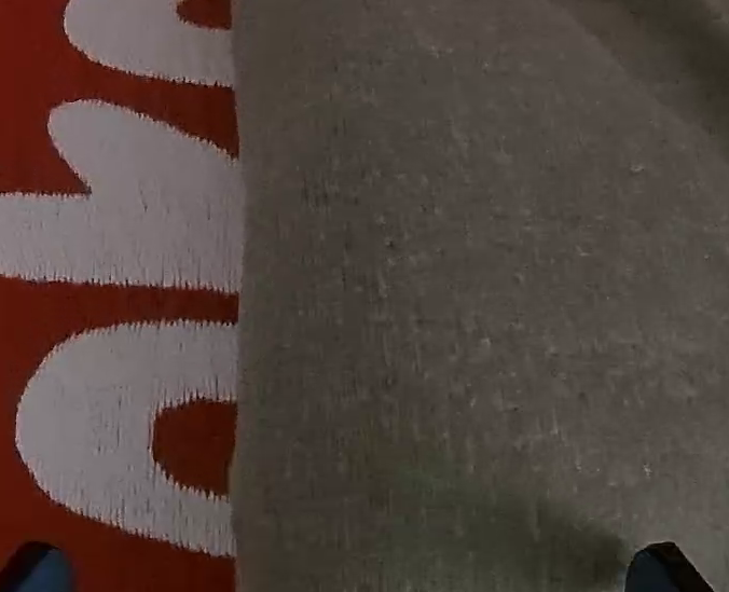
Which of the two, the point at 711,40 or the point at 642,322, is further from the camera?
The point at 711,40.
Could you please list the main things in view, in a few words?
grey fabric, red material with white shapes, gripper tips
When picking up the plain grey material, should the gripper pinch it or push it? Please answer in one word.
pinch
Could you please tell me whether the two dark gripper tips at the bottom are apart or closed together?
apart, open
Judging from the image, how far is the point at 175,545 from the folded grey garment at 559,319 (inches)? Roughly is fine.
4 inches.
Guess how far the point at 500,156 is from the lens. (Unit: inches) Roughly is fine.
6 inches.
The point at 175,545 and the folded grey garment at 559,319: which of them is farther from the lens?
The point at 175,545.
